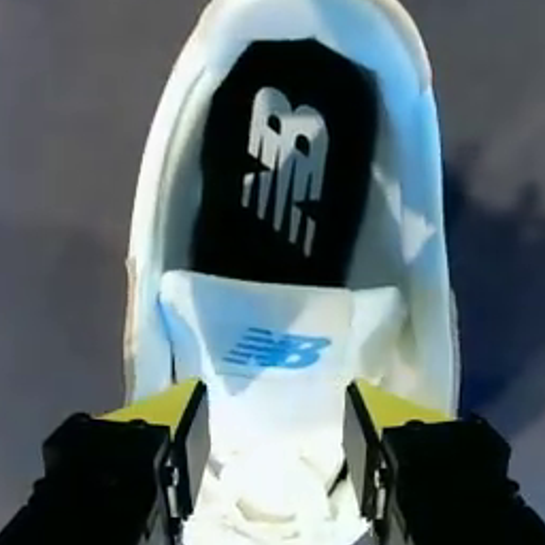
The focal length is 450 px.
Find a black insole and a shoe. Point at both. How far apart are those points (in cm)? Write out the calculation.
Black insole: at (288, 141), depth ≈ 15.9 cm
Shoe: at (288, 252), depth ≈ 16.7 cm
Difference across the image ≈ 4.0 cm
Depth difference = 16.7 - 15.9 = 0.8 cm
Straight-line distance = sqrt(difference across the image^2 + depth difference^2) = sqrt(4.0^2 + 0.8^2) = 4.1 cm
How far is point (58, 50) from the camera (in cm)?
19.3
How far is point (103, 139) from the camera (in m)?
0.200
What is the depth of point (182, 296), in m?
0.116
